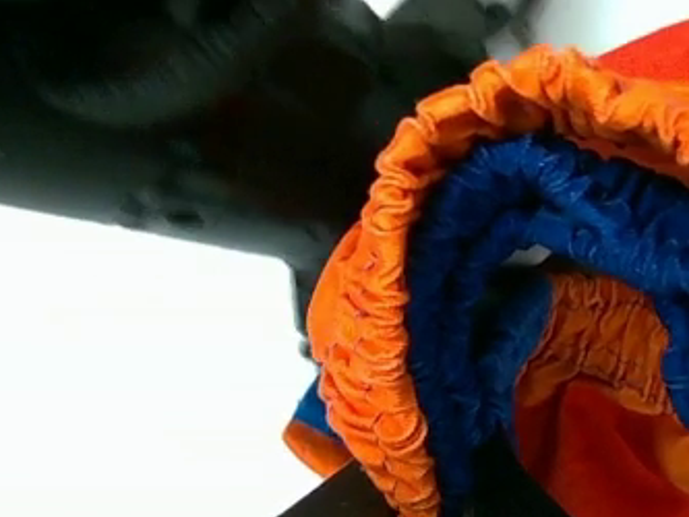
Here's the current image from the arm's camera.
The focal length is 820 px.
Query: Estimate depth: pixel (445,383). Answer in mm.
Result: 107
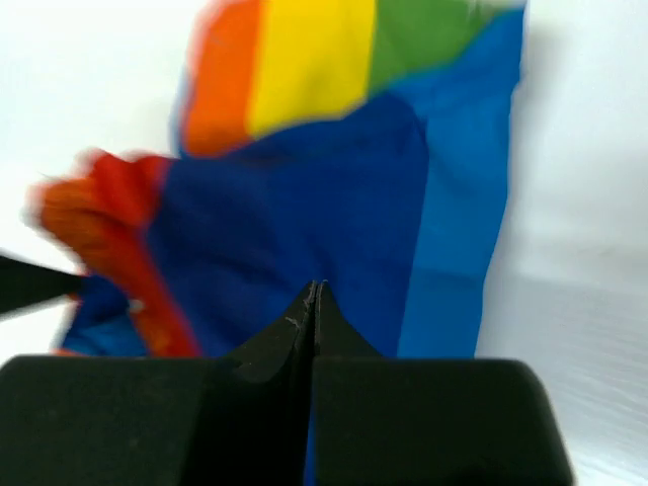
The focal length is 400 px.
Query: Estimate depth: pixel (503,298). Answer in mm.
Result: 216
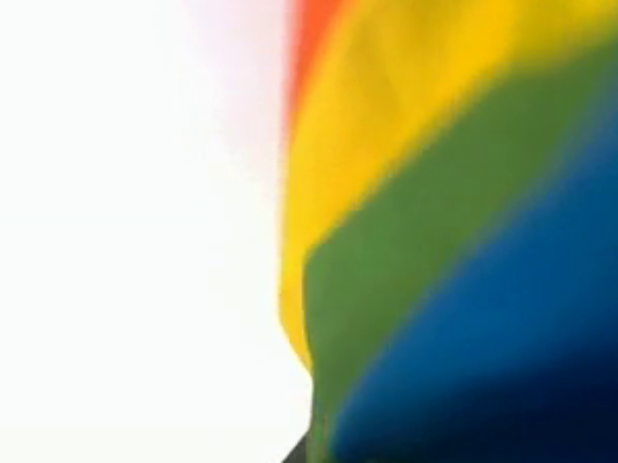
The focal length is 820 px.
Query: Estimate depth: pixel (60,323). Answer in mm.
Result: 246
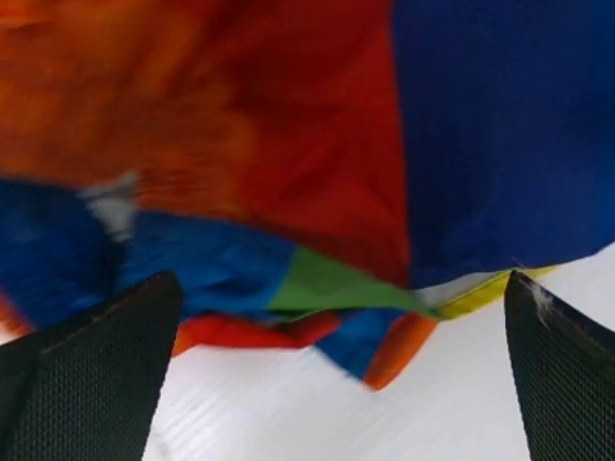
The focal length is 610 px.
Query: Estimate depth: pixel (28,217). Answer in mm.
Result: 213
